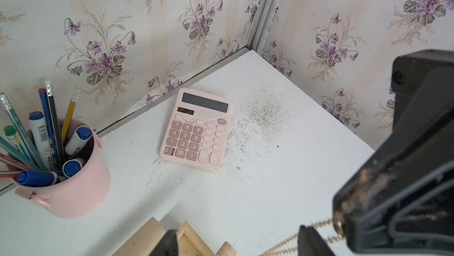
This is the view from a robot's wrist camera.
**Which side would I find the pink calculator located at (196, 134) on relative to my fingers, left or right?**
left

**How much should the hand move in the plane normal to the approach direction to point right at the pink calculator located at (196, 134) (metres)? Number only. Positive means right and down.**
-0.091, 0.174

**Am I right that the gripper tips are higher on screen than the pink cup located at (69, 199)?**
no

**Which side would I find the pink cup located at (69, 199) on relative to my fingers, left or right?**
left

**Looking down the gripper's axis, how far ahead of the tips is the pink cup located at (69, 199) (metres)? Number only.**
0.161

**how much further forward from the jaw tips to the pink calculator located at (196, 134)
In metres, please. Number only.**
0.332

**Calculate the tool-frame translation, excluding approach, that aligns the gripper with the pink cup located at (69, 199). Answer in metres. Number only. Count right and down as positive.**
-0.225, 0.154

